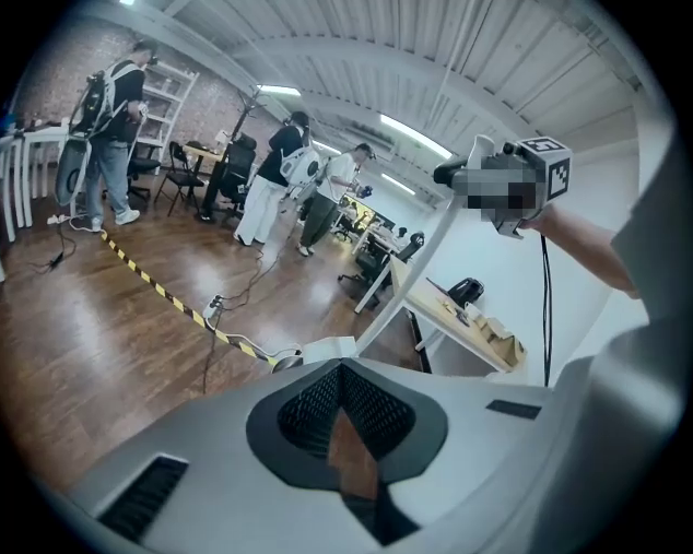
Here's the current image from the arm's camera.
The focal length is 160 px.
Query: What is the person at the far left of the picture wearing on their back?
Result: The person at the far left is wearing a backpack.
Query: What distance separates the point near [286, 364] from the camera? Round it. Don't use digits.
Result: sixty-five centimetres
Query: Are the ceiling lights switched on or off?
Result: The ceiling lights are switched on.
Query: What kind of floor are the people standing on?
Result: A brown wooden floor
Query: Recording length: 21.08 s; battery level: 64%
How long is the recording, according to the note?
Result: The recording is 21.08 s long.
